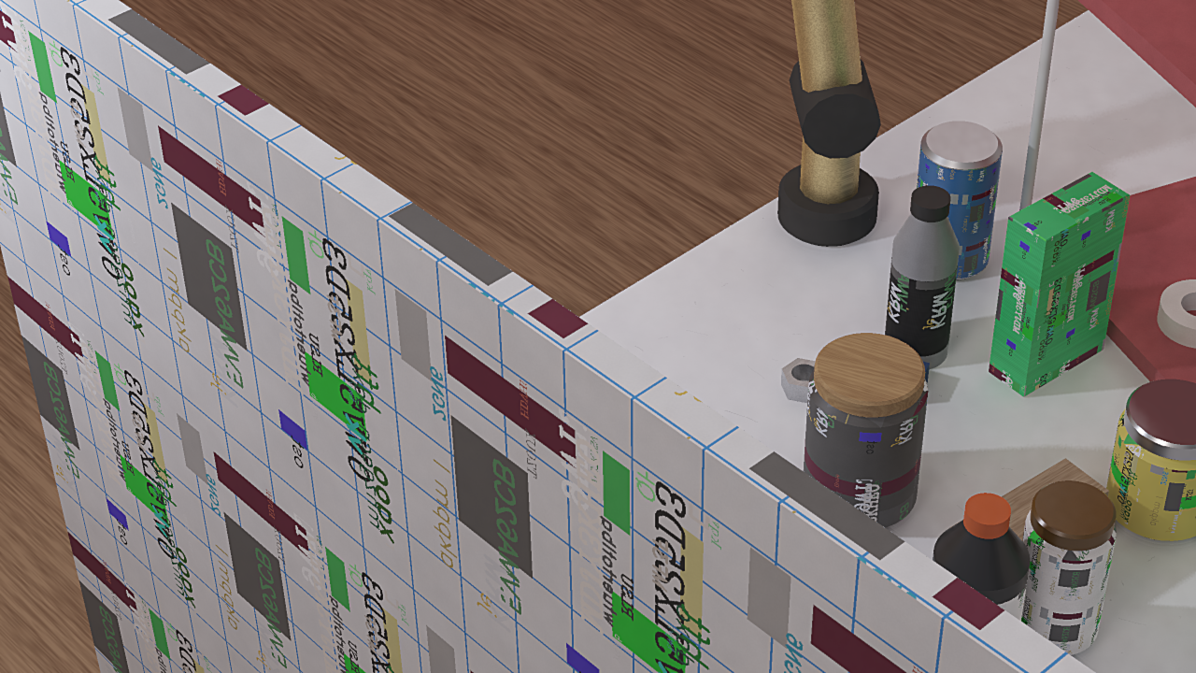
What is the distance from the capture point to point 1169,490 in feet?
5.362

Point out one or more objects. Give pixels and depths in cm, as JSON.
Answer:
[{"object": "jar", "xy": [867, 423], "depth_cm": 161.3}, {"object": "box", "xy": [1057, 282], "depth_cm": 173.6}]

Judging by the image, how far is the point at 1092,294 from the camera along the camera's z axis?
70.10 inches

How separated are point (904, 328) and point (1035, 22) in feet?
6.091

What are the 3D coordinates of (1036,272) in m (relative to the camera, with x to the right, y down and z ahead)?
(0.331, -0.048, 1.719)

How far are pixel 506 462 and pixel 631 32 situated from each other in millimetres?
2538

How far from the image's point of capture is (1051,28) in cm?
180.3

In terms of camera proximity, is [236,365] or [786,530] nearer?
[786,530]

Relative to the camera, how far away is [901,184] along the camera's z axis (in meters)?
2.012

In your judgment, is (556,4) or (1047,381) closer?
(1047,381)

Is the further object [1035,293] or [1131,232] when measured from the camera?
[1131,232]

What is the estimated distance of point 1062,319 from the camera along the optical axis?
1771 millimetres

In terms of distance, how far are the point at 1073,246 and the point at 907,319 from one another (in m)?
0.145

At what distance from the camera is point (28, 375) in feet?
9.646

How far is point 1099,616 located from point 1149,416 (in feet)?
0.511

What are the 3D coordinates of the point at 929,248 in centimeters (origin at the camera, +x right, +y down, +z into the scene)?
(25.4, -6.8, 174.9)

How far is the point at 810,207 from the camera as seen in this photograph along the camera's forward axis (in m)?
1.930

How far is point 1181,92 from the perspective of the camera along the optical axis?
1658 millimetres
